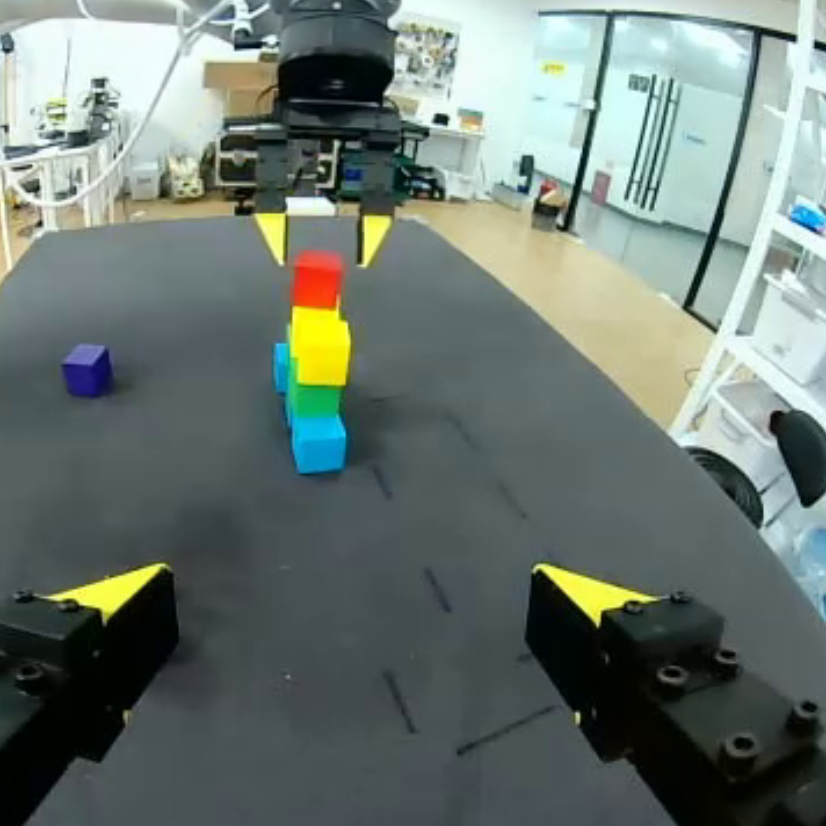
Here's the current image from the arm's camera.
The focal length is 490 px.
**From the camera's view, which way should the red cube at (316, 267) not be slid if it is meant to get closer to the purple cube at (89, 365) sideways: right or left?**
Right

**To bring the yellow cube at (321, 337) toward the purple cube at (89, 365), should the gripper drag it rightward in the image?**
No

